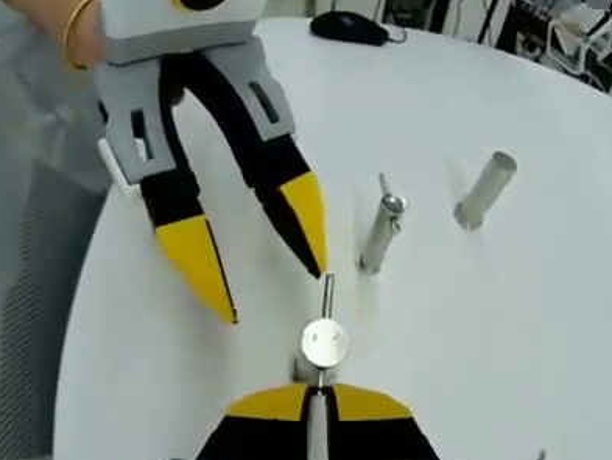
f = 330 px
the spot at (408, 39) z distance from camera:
429 mm.
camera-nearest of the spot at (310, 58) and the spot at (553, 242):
The spot at (553, 242).
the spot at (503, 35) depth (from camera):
1740 mm.
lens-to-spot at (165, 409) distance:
152 mm.
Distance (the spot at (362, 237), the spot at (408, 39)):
381 mm.
